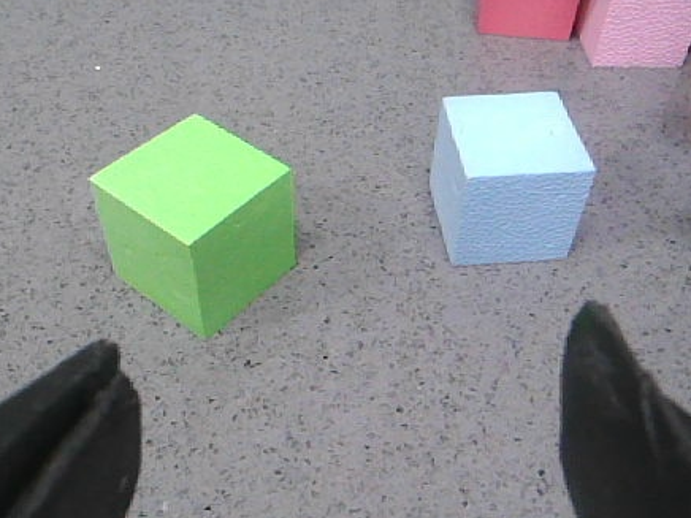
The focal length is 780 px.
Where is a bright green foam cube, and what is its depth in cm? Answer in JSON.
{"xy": [195, 205], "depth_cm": 31.4}
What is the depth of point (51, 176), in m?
0.41
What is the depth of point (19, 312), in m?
0.35
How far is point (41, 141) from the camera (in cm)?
43.3
